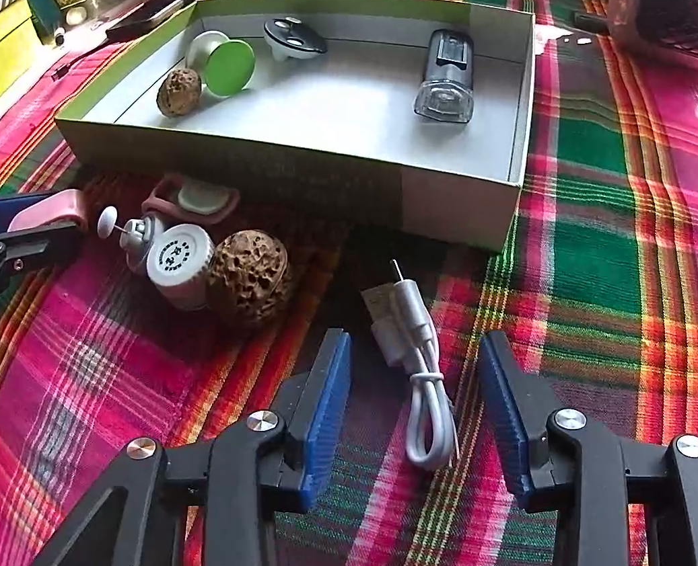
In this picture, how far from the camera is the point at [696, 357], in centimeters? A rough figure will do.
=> 11 centimeters
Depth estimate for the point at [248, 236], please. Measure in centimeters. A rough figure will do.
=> 13 centimeters
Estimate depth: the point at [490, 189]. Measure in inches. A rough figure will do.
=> 5 inches
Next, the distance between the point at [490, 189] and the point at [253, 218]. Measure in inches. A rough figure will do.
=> 4 inches
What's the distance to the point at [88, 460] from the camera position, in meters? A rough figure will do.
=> 0.12 meters
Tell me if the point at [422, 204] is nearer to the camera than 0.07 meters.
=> No
